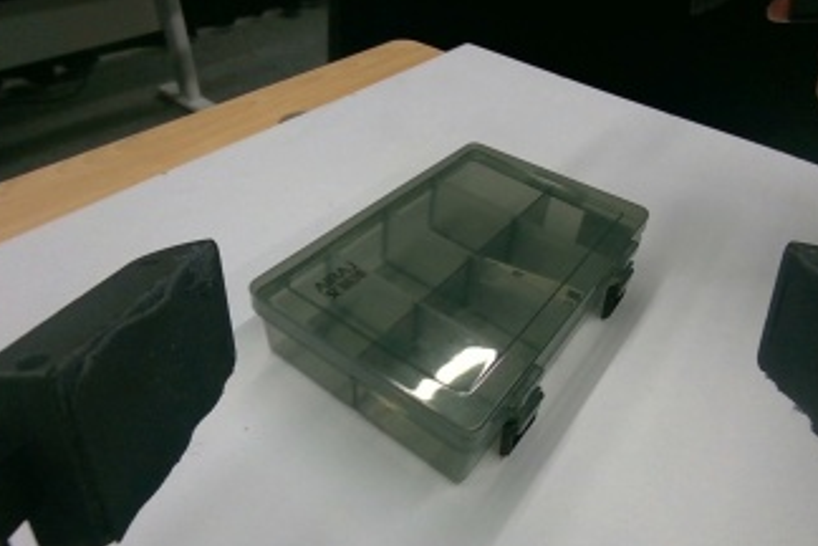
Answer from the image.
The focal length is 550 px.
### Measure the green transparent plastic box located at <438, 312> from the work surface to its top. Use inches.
It stands 2.0 inches high.

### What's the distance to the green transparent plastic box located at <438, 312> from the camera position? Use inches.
The camera is 11.6 inches from the green transparent plastic box located at <438, 312>.

